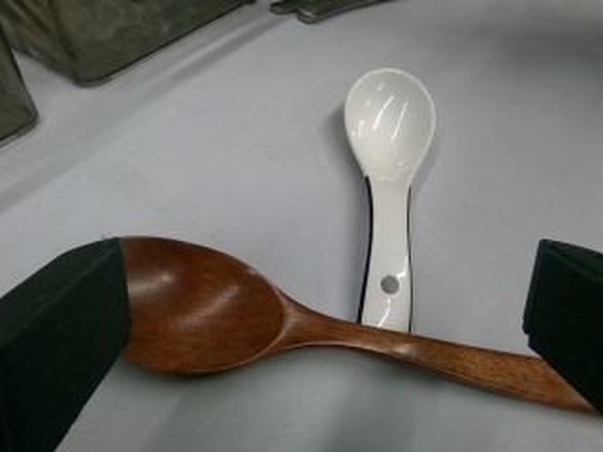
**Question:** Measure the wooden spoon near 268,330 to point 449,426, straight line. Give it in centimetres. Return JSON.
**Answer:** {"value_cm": 6.0}

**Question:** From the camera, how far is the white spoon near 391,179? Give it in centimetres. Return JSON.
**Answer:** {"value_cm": 16.8}

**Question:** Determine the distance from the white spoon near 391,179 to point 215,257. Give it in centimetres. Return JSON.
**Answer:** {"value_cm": 7.9}

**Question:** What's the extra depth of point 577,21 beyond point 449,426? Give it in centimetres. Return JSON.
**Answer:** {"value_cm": 20.3}

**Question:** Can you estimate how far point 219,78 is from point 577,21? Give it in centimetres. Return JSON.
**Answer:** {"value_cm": 29.2}

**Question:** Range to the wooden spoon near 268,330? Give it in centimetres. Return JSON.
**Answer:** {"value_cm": 12.1}

